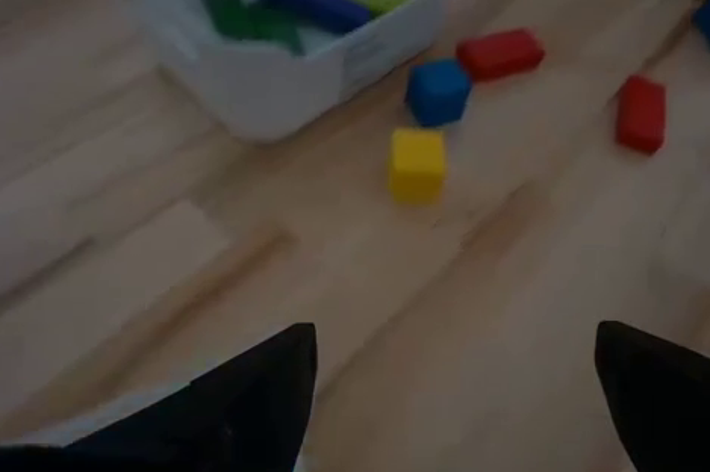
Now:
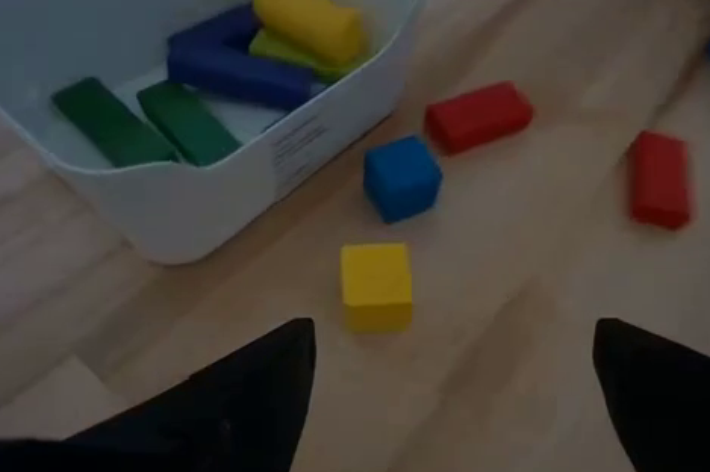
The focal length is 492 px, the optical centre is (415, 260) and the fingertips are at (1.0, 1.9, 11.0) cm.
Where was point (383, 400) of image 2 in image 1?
[415, 250]
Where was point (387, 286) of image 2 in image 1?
[428, 160]
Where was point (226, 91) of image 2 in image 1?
[306, 14]
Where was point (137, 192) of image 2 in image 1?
[244, 69]
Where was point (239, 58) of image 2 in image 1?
out of view
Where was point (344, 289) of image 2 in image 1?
[394, 159]
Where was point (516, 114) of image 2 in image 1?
[531, 53]
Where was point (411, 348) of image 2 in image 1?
[437, 216]
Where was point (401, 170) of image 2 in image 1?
[442, 80]
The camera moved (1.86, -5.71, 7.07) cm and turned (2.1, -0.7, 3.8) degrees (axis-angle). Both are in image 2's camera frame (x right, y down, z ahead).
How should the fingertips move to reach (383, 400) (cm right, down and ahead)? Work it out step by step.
In image 1: (415, 250)
Lens distortion: small
Without the rotation = (415, 250) rotated by (-2.1, 0.7, -3.8) degrees = (421, 268)
Shift in y = 268 - 400 = -132 px
Pixels from centre = 268 - 260 = 8 px
Depth = (focal length * move down - pixels from centre * move ahead) / shift = (492 * (-5.71) - 8 * 7.07) / (-132) = (-2809.32 - 56.56) / (-132) = -2865.88 / (-132) = 21.7 cm
Right of the camera = (x - centre x) * depth / focal length = (383 - 415) * 21.7 / 492 = -1.4 cm
Down from the camera = (y - centre y) * depth / focal length = (400 - 260) * 21.7 / 492 = 6.2 cm
Offset = (right, down, depth) - fingertips = (-1.4, 6.2, 21.7) - (1.0, 1.9, 11.0) = (-2.4, 4.3, 10.7) cm
Between the fingers? no
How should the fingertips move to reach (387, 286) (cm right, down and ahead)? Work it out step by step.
In image 1: (428, 160)
Lens distortion: small
Without the rotation = (428, 160) rotated by (-2.1, 0.7, -3.8) degrees = (428, 178)
Shift in y = 178 - 286 = -108 px
Pixels from centre = 178 - 260 = -82 px
Depth = (focal length * move down - pixels from centre * move ahead) / shift = (492 * (-5.71) - (-82) * 7.07) / (-108) = (-2809.32 - (-579.74)) / (-108) = -2229.58 / (-108) = 20.6 cm
Right of the camera = (x - centre x) * depth / focal length = (387 - 415) * 20.6 / 492 = -1.2 cm
Down from the camera = (y - centre y) * depth / focal length = (286 - 260) * 20.6 / 492 = 1.1 cm
Offset = (right, down, depth) - fingertips = (-1.2, 1.1, 20.6) - (1.0, 1.9, 11.0) = (-2.2, -0.8, 9.6) cm
Between the fingers? no
